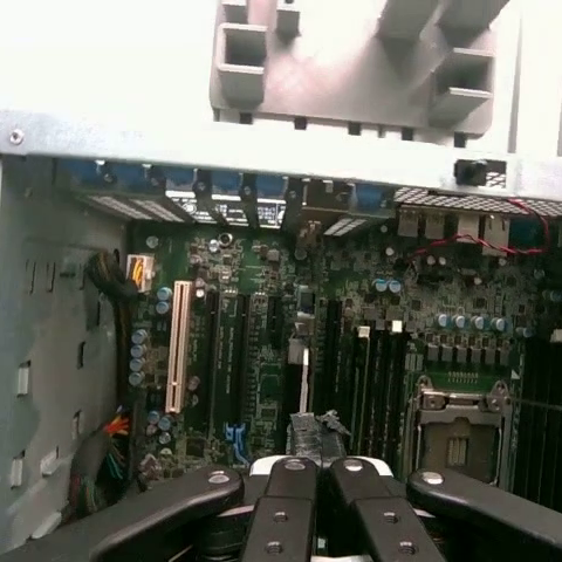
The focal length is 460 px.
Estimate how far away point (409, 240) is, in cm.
31.5
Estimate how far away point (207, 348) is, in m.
0.31
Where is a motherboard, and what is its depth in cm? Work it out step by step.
Position in the image: (379, 328)
Edges: (131, 345), (524, 352)
Apparent size = √((524 − 131)² + (352 − 345)²) = 393 px
True size ≈ 27.2 cm
Distance = focal length × true size / apparent size = 460 × 27.2 / 393 = 31.8 cm
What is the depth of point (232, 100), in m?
0.33
